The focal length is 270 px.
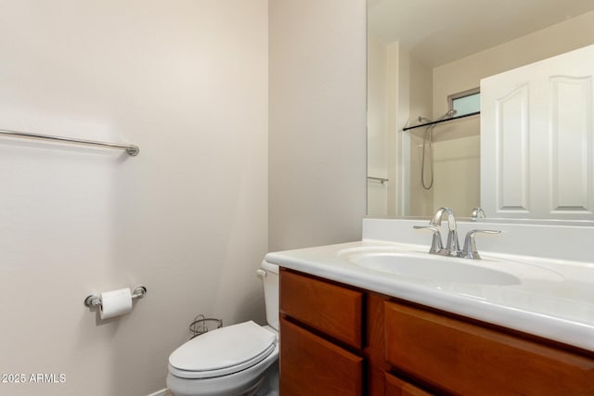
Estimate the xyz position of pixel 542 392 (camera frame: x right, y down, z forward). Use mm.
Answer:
(351, 279, 386)

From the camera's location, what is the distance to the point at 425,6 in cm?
113

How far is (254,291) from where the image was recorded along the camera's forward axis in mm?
1743

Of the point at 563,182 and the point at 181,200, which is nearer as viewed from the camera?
the point at 563,182

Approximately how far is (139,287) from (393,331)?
1.21 metres

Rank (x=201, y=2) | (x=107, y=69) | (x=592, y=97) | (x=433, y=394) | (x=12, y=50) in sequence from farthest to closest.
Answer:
(x=201, y=2), (x=107, y=69), (x=12, y=50), (x=592, y=97), (x=433, y=394)

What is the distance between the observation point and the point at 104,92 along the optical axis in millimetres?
1220

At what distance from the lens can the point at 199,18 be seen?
4.95ft

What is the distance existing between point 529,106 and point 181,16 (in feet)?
5.33

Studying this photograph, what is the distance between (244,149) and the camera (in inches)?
67.2

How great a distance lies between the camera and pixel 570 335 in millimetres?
363

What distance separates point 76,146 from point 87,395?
3.53 feet

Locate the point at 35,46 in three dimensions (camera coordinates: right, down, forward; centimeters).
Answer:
(-104, -60, 107)

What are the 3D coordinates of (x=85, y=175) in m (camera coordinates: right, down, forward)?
(-0.92, -0.10, 1.18)

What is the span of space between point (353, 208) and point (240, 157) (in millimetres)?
787

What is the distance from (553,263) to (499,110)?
505mm

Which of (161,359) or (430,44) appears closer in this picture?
(430,44)

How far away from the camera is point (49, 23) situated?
1.10 metres

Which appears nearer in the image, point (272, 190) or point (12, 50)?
point (12, 50)

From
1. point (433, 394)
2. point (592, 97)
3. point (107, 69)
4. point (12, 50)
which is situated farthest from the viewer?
point (107, 69)

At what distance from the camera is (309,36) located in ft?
5.01

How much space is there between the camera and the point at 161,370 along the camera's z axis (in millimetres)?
1378

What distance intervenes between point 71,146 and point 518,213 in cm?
171
